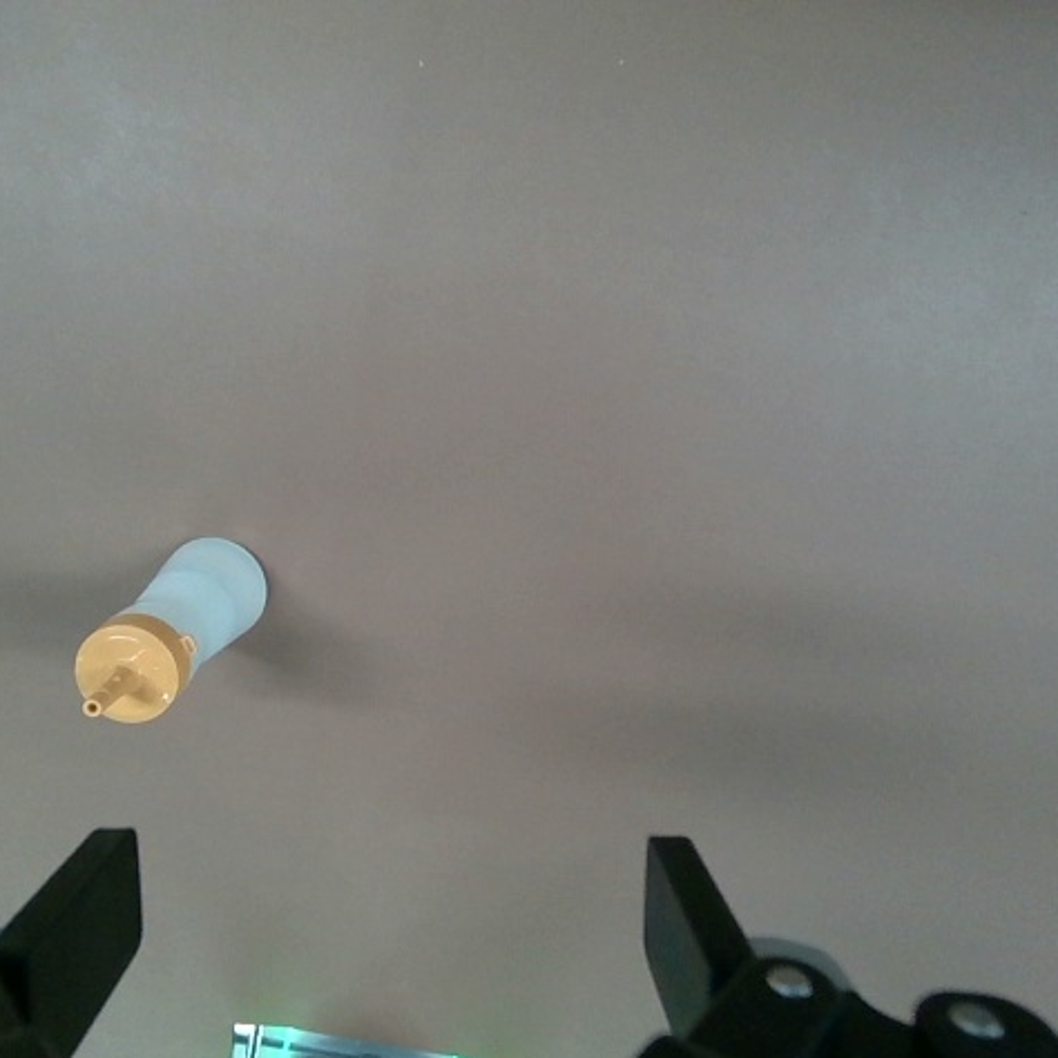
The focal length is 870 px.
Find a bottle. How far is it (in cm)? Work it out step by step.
Position in the image: (206, 597)
Opposite edges: (137, 601), (199, 665)
Size in the image = √((199 - 137)² + (665 - 601)²) = 89 px
Actual size ≈ 4.8 cm
Depth = focal length × actual size / size in the image = 870 × 4.8 / 89 = 46.9 cm
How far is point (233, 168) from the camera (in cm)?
52.5
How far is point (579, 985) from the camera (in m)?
0.654
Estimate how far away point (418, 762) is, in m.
0.613
